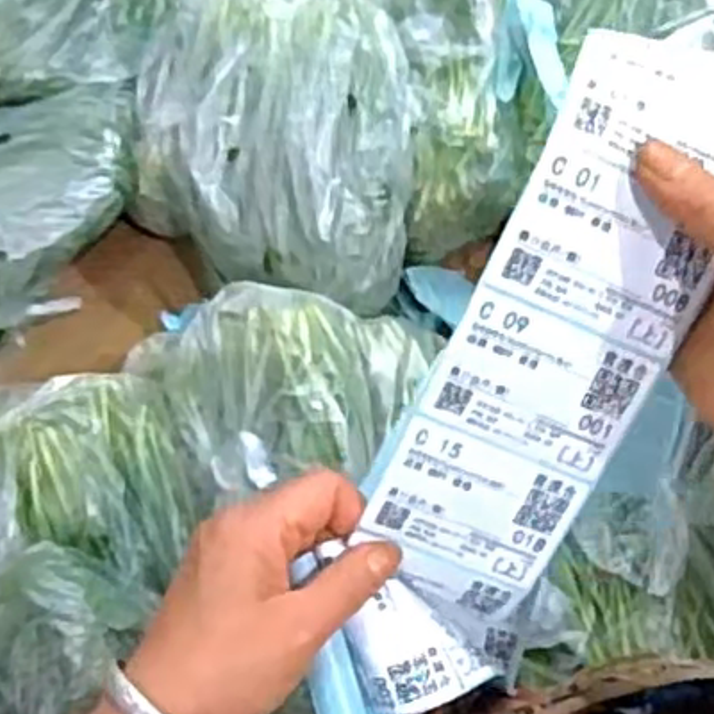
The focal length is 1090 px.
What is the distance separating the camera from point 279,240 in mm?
1220

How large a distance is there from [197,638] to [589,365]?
161 mm

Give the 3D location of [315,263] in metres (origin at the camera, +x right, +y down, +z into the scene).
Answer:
(-0.045, -0.102, 1.216)

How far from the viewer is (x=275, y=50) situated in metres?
1.257

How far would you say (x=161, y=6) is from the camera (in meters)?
1.366

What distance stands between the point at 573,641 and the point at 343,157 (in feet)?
1.926

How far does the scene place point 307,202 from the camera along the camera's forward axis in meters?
1.210

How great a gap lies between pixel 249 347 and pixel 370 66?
37.5 centimetres

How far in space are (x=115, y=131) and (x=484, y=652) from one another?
3.101ft

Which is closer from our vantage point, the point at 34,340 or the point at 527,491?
the point at 527,491

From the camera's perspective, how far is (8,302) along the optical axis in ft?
4.374

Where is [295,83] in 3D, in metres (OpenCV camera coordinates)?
(-0.067, -0.304, 1.249)

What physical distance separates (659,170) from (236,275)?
95.7cm

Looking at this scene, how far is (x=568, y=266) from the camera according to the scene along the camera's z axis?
35.8 cm

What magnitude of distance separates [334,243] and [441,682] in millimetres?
846

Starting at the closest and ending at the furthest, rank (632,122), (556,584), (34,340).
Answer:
(632,122)
(556,584)
(34,340)

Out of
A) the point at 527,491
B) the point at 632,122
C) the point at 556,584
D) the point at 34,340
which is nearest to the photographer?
the point at 632,122

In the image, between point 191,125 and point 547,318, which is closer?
point 547,318

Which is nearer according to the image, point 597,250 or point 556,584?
point 597,250

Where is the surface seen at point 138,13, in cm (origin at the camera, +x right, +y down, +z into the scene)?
(-26.1, -41.1, 136.5)

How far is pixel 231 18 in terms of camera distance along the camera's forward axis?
1272mm

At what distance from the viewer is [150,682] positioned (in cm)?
35.5

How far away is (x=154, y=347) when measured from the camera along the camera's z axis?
1.285 m
